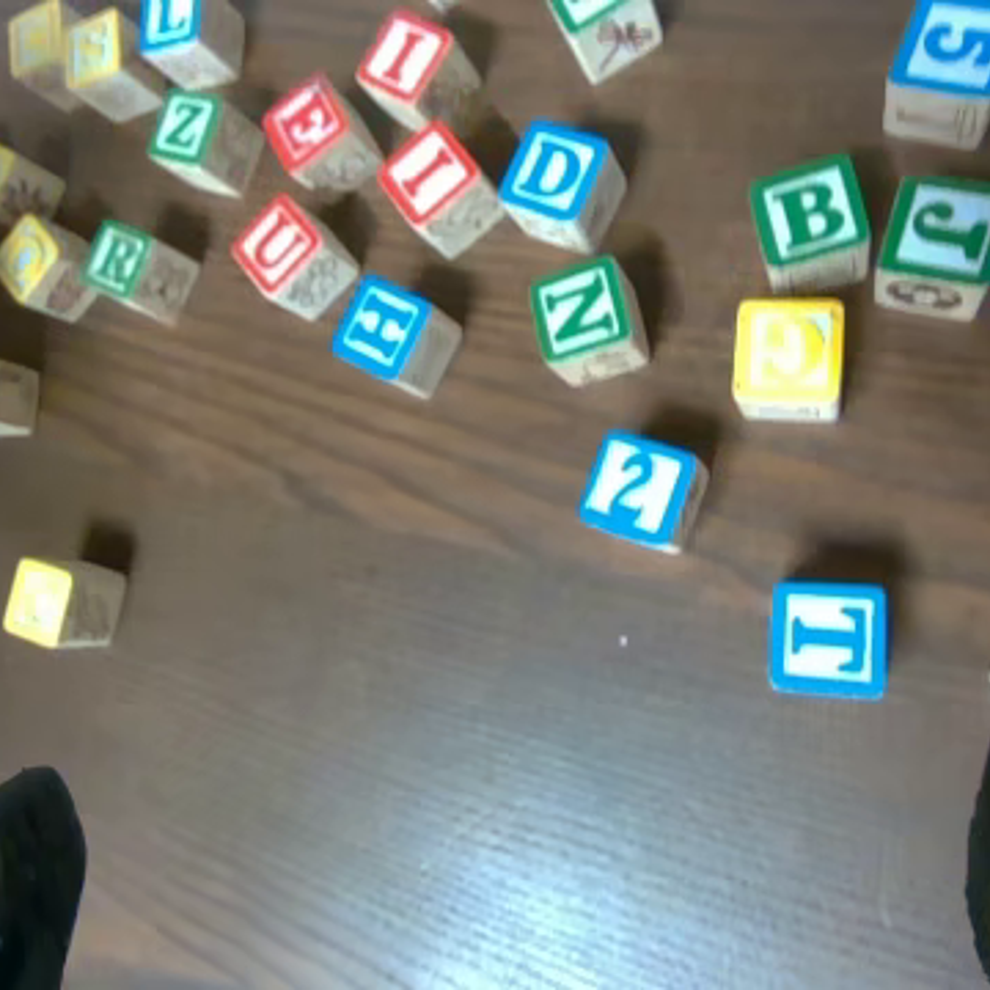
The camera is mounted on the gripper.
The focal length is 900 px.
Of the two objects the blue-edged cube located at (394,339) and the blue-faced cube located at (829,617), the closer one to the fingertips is the blue-faced cube.
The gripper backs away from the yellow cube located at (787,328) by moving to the left.
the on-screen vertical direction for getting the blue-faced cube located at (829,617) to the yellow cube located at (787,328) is up
